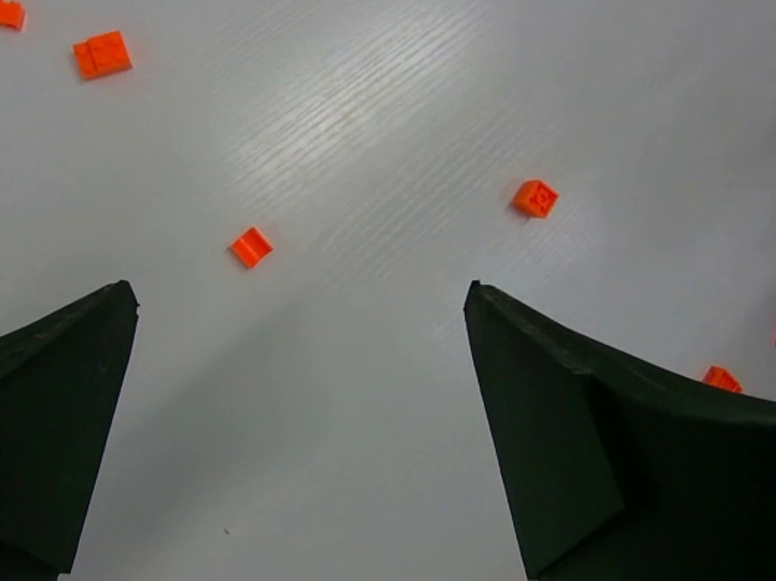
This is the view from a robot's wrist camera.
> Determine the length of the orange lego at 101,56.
2.5 centimeters
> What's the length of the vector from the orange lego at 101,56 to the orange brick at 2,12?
5.0 centimeters
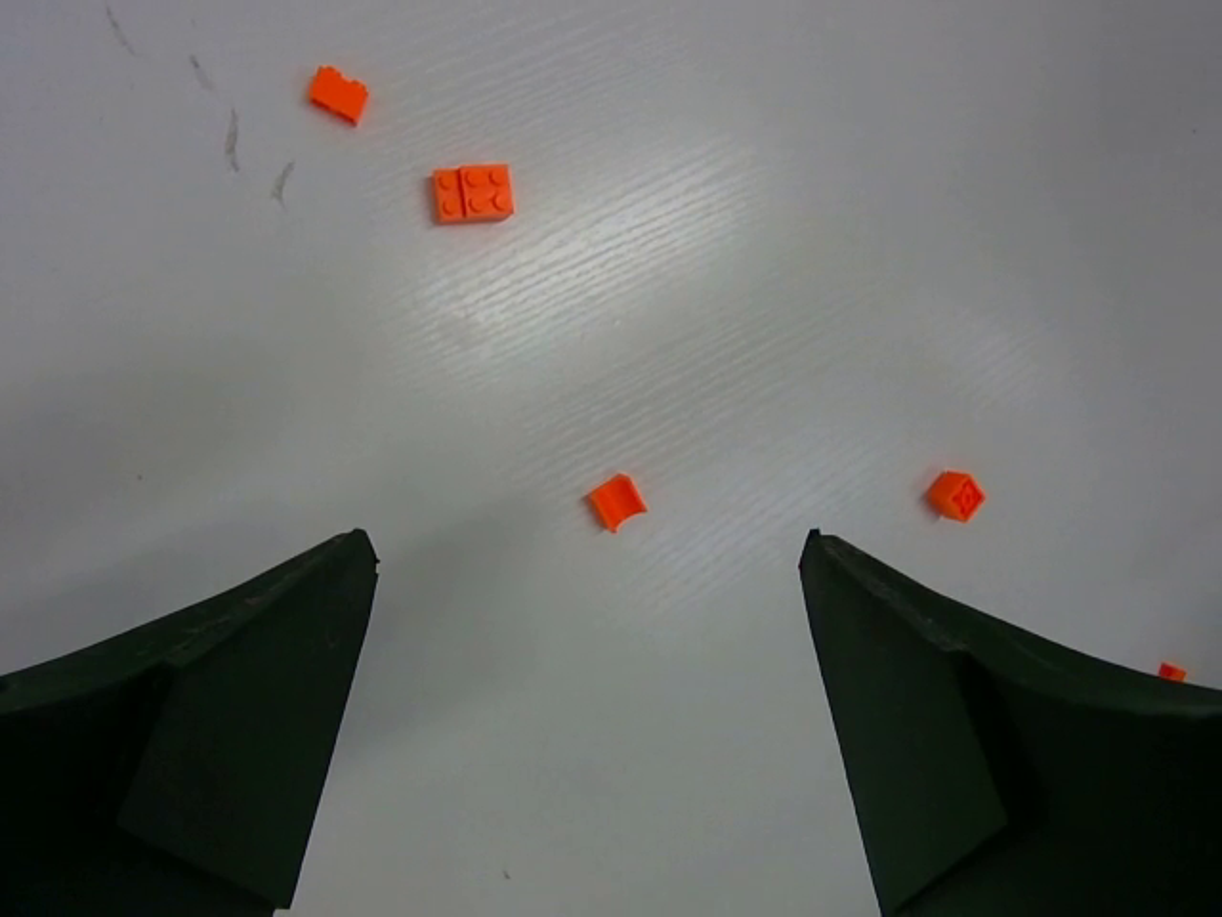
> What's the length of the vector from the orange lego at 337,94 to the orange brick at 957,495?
28.7 centimeters
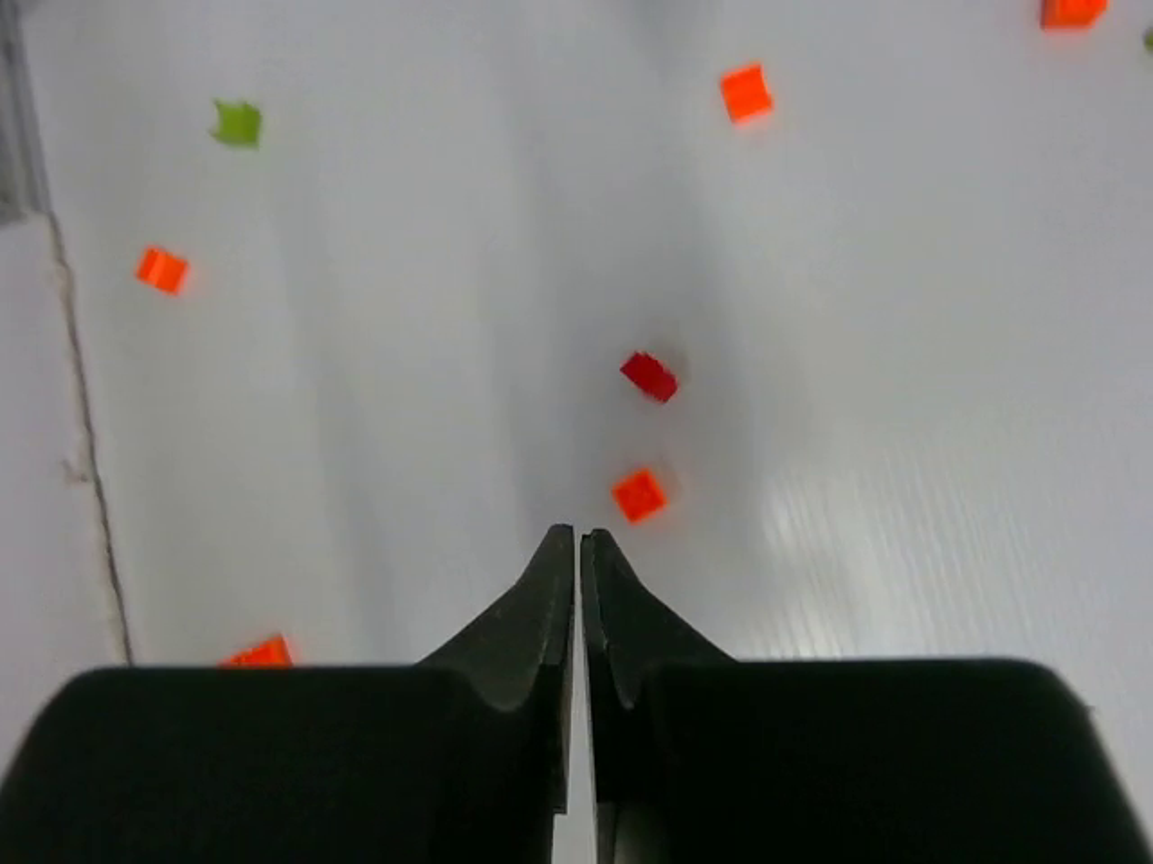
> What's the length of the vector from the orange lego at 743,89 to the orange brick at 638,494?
16.3 centimeters
